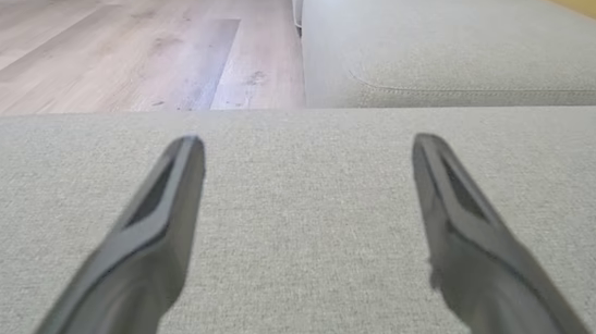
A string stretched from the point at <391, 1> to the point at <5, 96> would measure 113.8 centimeters.
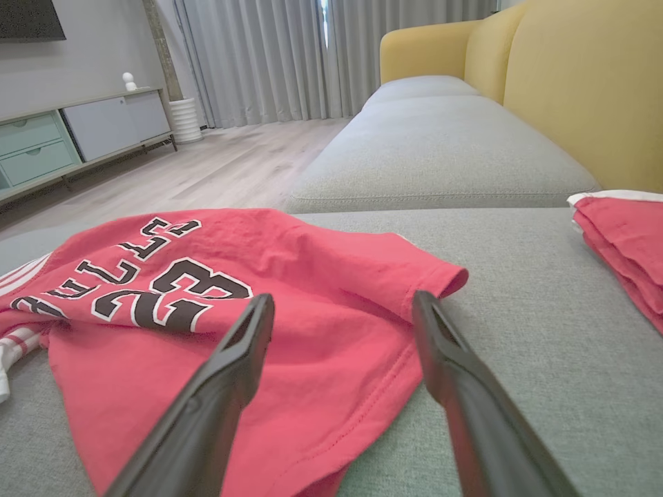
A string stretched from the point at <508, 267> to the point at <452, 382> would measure 22.0 centimeters.
